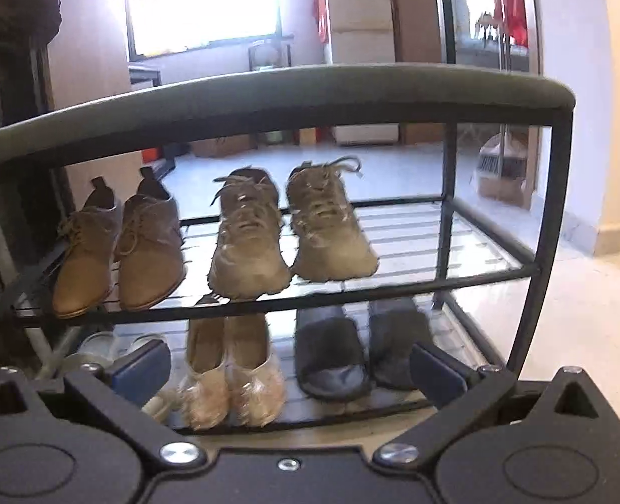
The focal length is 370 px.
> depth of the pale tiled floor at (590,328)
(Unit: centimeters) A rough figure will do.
66 centimeters.
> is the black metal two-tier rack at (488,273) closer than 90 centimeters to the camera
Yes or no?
Yes.
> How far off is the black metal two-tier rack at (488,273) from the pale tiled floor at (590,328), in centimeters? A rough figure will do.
50 centimeters.
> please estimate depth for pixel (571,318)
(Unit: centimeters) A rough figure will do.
71 centimeters.
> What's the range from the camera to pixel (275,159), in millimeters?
2483 millimeters.
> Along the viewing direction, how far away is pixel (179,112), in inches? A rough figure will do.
12 inches.
